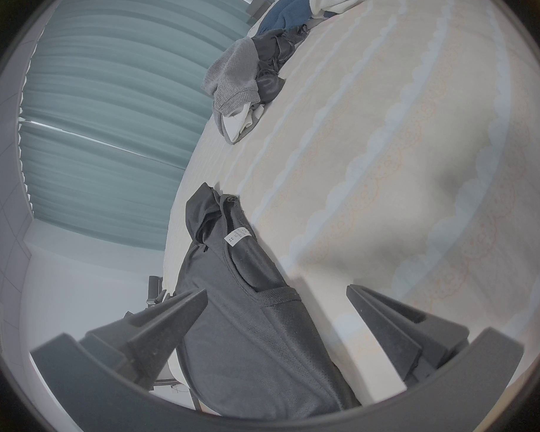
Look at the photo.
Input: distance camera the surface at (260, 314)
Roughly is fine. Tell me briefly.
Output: Relative to the camera, the surface at (260, 314) sits at a depth of 6 in.
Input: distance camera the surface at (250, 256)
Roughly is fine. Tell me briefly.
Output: Relative to the camera, the surface at (250, 256) sits at a depth of 6 in.
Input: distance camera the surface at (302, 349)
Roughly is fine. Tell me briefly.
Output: Relative to the camera, the surface at (302, 349) sits at a depth of 3 in.
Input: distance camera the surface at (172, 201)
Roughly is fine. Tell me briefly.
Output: Relative to the camera, the surface at (172, 201) sits at a depth of 68 in.
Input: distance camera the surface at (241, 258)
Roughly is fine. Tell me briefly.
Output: Relative to the camera, the surface at (241, 258) sits at a depth of 6 in.
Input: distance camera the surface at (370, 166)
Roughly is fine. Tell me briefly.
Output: Relative to the camera, the surface at (370, 166) sits at a depth of 4 in.
